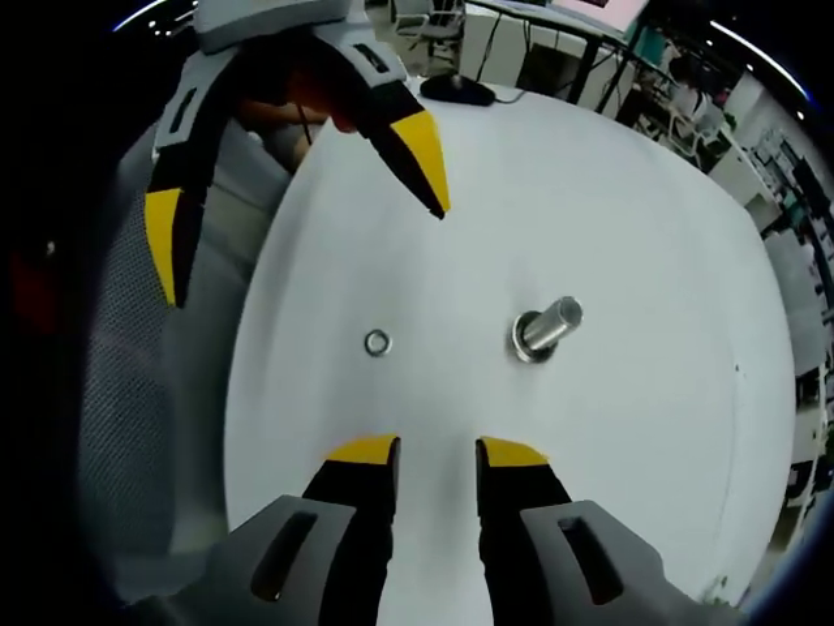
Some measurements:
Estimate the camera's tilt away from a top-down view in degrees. 20
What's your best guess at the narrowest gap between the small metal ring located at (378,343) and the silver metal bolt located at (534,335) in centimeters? 8.1
